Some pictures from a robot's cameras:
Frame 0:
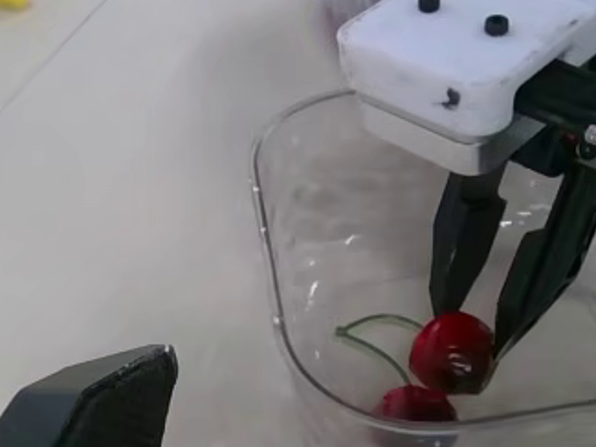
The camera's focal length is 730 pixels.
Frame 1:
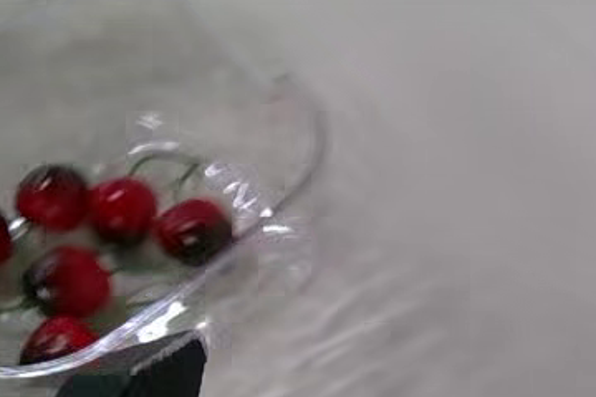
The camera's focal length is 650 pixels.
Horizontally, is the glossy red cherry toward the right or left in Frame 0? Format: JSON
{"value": "right"}

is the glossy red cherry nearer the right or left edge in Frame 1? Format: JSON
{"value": "left"}

